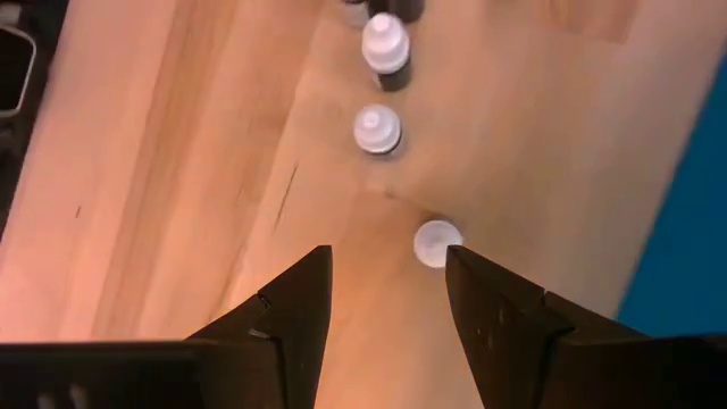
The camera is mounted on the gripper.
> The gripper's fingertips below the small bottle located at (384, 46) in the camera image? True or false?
true
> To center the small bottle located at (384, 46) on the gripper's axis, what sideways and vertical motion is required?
left 0.2 cm and up 6.2 cm
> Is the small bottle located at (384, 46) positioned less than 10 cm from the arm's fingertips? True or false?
true
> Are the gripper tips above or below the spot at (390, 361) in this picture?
above
